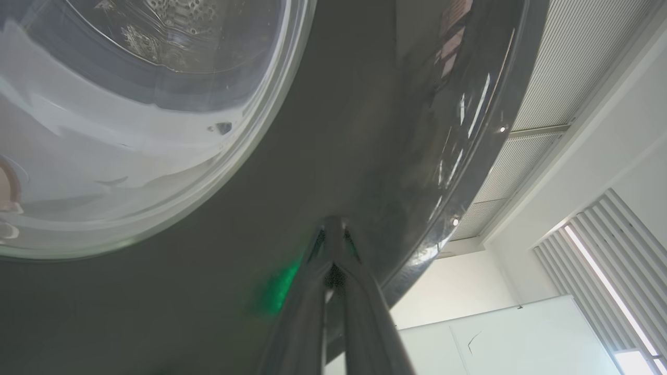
Depth of the spot at pixel (482, 323) from the viewer? roughly 120.0 centimetres
